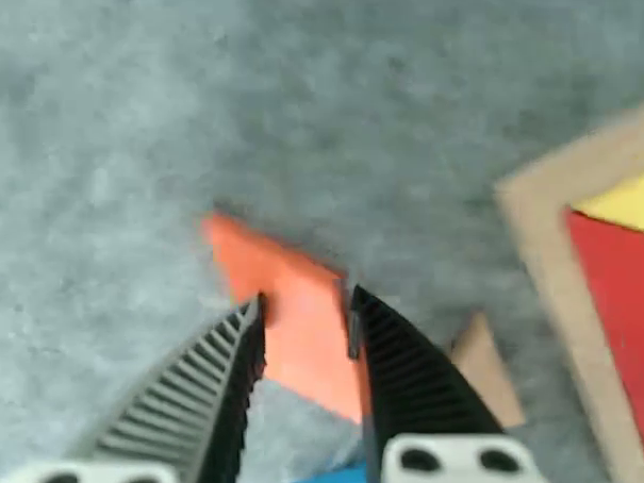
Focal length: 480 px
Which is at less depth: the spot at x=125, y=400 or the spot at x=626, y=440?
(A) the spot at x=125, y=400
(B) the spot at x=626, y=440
(A) the spot at x=125, y=400
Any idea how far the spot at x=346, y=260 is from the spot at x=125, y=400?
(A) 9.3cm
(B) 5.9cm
(B) 5.9cm
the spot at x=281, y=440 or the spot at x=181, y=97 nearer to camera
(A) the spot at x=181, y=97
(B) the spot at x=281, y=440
(A) the spot at x=181, y=97
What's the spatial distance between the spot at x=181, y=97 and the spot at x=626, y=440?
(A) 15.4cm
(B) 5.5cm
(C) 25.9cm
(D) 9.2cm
(A) 15.4cm
